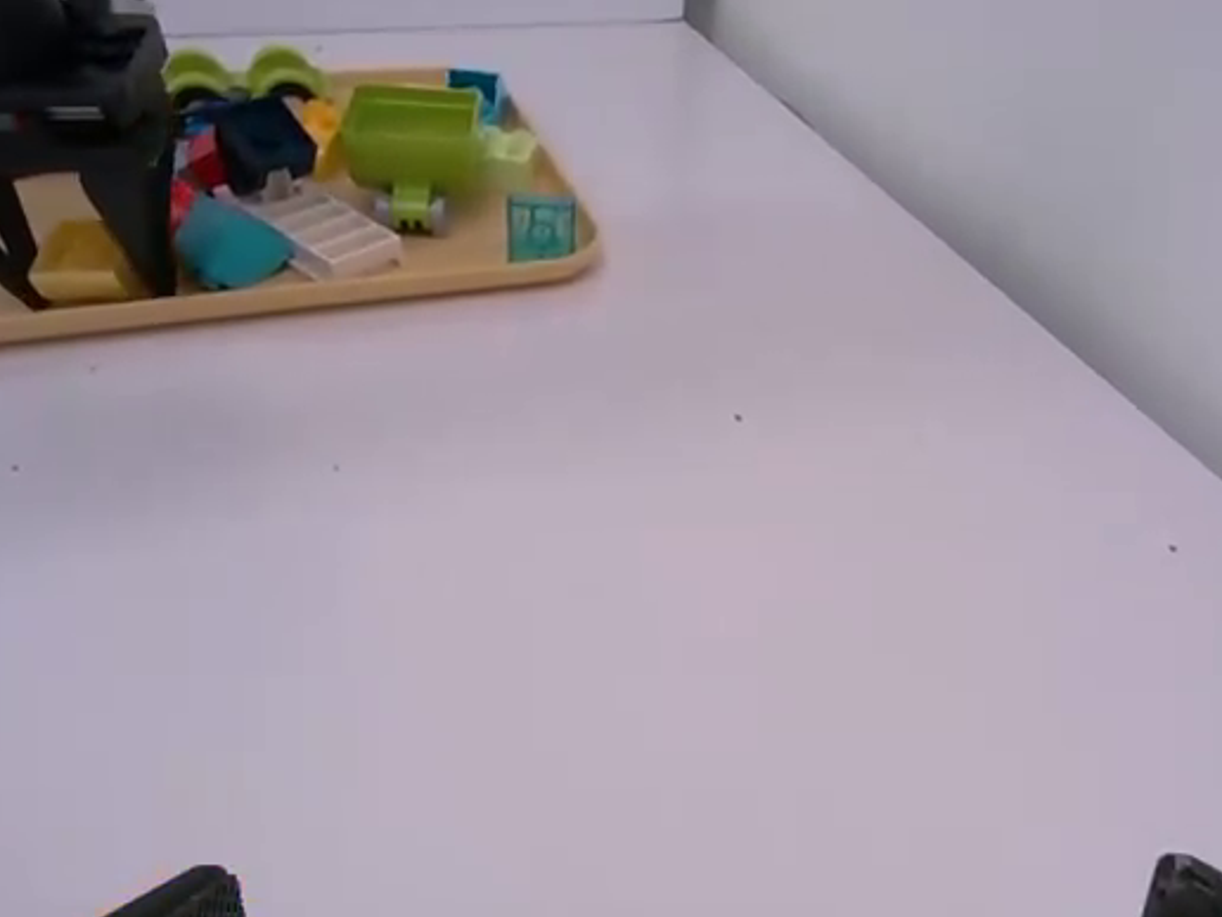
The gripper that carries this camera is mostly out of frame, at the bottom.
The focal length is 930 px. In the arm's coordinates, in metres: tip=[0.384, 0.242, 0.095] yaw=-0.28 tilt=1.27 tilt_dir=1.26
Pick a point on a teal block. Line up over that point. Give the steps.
Teal block: pixel (543, 223)
Spot straight below the gripper: below the image
Gap right in the image: about -0.060 m
Gap up in the image: about 0.396 m
Image right, in the arm's axes = (cos(yaw), sin(yaw)) = (cos(-0.28), sin(-0.28)) = (0.961, -0.276)
Image up, in the arm's axes = (-sin(yaw), cos(yaw)) = (0.276, 0.961)
Move = gap right * image right + gap up * image up = -0.060 * (0.961, -0.276) + 0.396 * (0.276, 0.961) = (0.052, 0.397) m
New position = tip + move = (0.384, 0.242) + (0.052, 0.397) = (0.436, 0.639) m
Length of the move = sqrt(0.052^2 + 0.397^2) = 0.400 m
Already lined up (within 0.02 m)? 0.400 >= 0.02, so no
